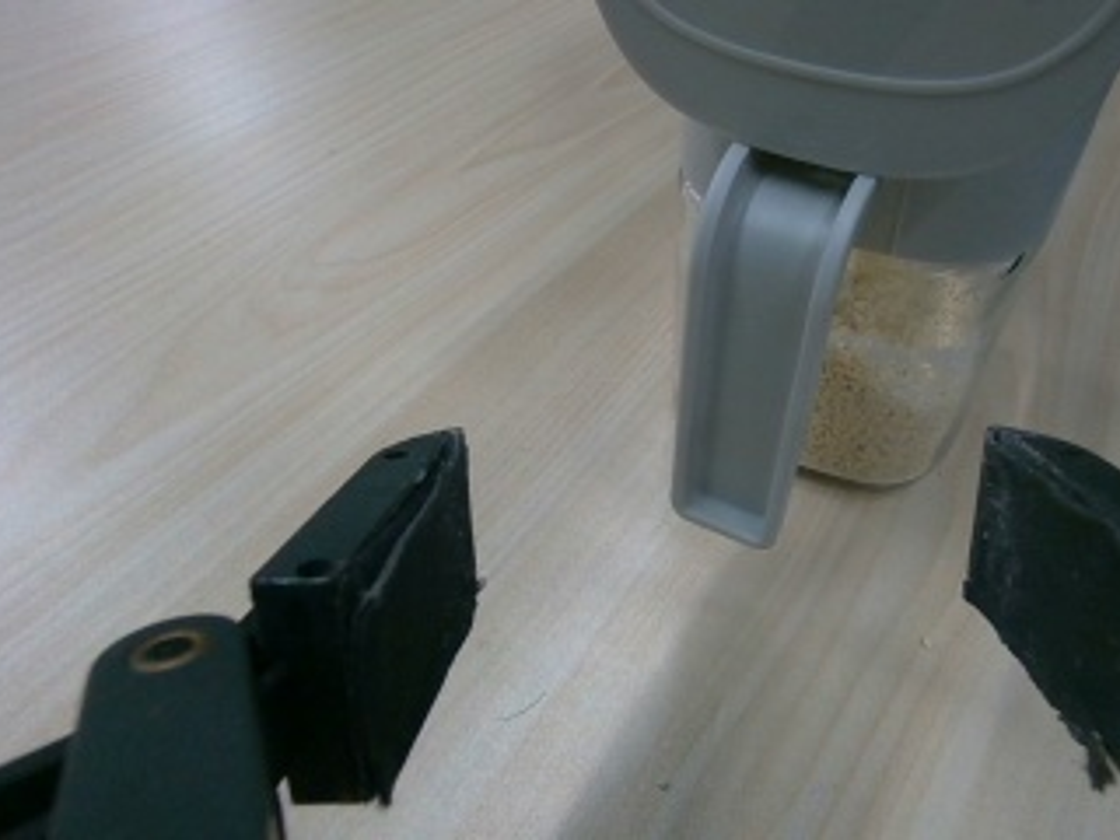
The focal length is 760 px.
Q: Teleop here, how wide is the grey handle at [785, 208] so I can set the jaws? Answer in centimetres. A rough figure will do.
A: about 2 centimetres
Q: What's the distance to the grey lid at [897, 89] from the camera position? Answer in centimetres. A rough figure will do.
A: about 10 centimetres
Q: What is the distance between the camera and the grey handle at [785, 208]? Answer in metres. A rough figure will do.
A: about 0.11 metres
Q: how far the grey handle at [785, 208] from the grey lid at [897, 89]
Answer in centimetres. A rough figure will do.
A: about 2 centimetres
